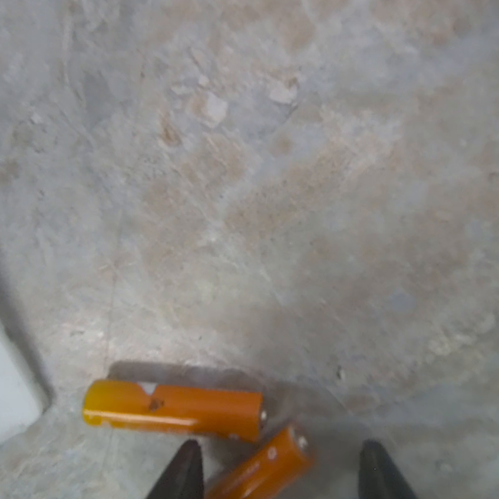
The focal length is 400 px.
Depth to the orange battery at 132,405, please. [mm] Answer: Approx. 95 mm
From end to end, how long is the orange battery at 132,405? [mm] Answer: Approx. 45 mm
